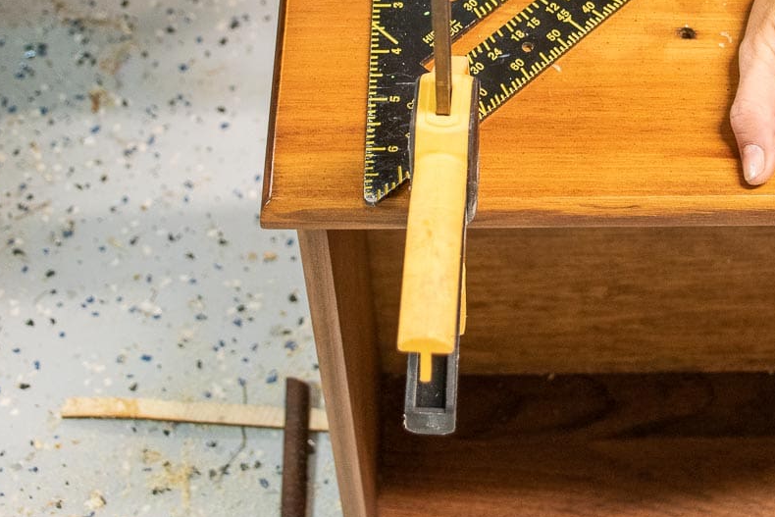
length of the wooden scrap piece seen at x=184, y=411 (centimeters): 20.4
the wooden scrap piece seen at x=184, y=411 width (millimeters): 15
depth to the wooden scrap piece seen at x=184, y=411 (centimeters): 170.8
